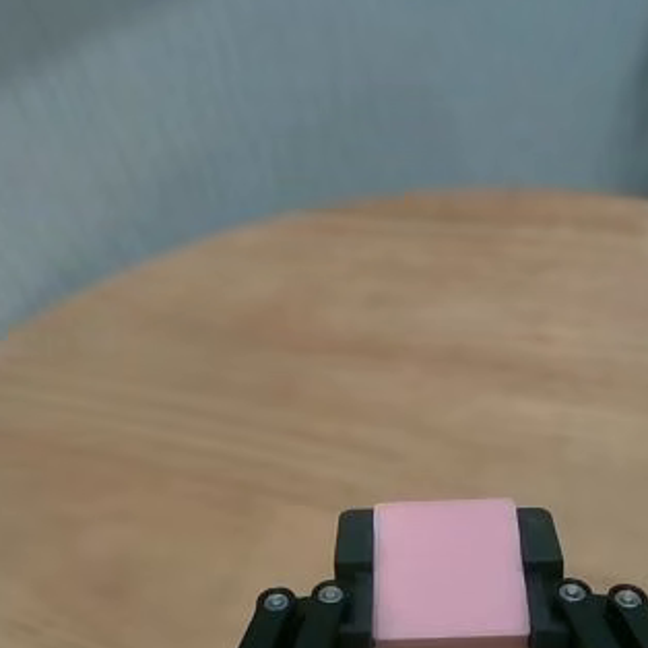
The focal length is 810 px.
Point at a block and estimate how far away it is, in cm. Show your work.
Location: (448, 566)
Edges: (375, 595), (525, 590)
Apparent span = √((525 − 375)² + (595 − 590)²) = 150 px
Actual span ≈ 2.8 cm
Depth = focal length × actual span ÷ apparent span = 810 × 2.8 ÷ 150 = 15.1 cm
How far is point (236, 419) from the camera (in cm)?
37.0
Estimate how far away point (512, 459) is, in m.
0.324
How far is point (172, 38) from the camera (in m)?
0.501
